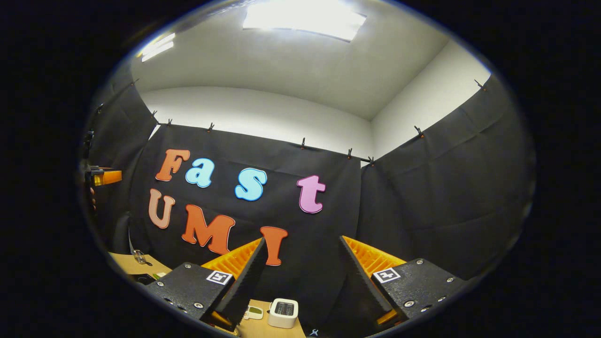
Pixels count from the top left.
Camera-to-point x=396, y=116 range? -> About 1.197 meters.
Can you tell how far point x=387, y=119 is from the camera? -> About 1.351 meters.
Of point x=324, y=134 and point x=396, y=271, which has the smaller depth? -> Point x=396, y=271.
